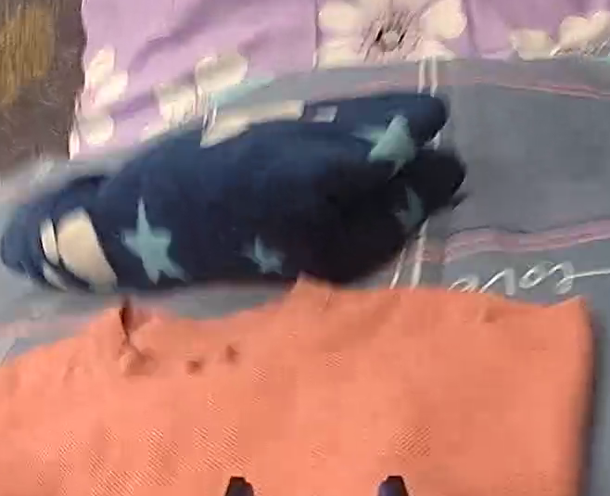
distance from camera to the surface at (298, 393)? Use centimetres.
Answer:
Around 24.2 cm.
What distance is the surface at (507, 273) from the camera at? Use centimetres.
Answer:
Around 27.9 cm.
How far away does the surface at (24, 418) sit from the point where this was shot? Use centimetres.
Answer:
Around 28.9 cm.
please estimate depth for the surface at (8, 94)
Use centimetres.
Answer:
Around 110.0 cm.
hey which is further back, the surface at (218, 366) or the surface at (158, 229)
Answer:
The surface at (158, 229).
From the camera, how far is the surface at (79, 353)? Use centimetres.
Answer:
Around 32.4 cm.
